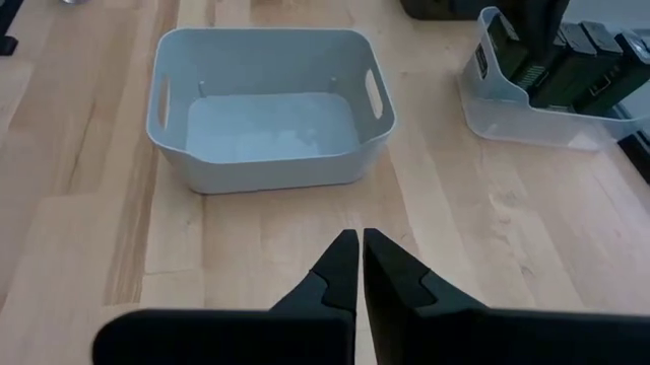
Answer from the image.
Compute the depth of the spot at pixel [156, 100] in camera coordinates. Use a full sentence. Seen from the camera, the spot at pixel [156, 100] lies at a depth of 26.3 cm.
From this vantage point, how far off is the spot at pixel [185, 77]? Use a full sentence. From the viewpoint of this photo, the spot at pixel [185, 77] is 32.5 cm away.
Along the viewing direction, how far away is the spot at pixel [16, 289]? Use a full sentence. The z-distance from the camera to the spot at pixel [16, 289] is 24.4 cm.
How far back from the lens is the spot at pixel [370, 143]? Use a full sentence. The spot at pixel [370, 143] has a depth from the camera of 26.5 cm.
